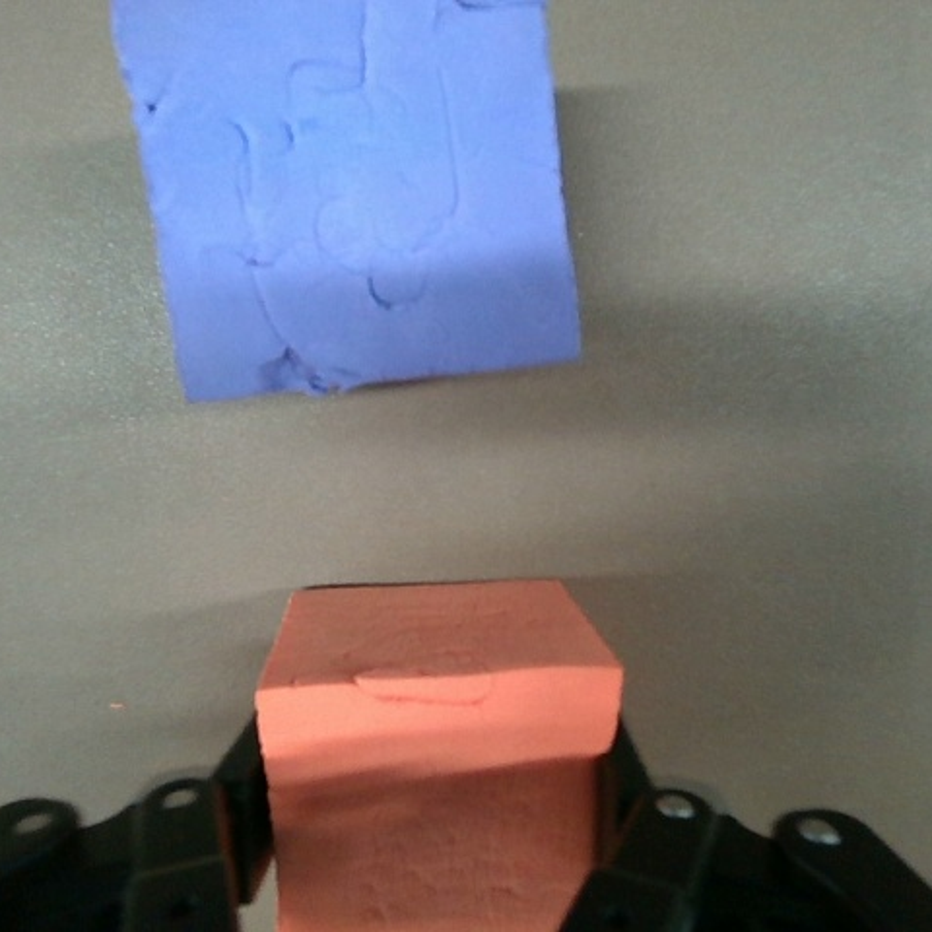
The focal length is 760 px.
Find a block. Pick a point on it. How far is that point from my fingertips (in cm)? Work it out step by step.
Where the fingertips would meet: at (442, 758), depth ~ 16.4 cm
Block: at (352, 160), depth ~ 10.6 cm
Forward = object depth - fingertip depth = 10.6 - 16.4 = -5.8 cm
Right of the fingertips ~ -0.9 cm
Down from the fingertips ~ -10.7 cm
Straight-line distance = sqrt(forward**2 + right**2 + down**2) = sqrt((-5.8)**2 + (-0.9)**2 + (-10.7)**2) = 12.2 cm
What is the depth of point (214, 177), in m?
0.106
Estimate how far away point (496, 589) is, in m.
0.174
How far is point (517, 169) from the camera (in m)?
0.108
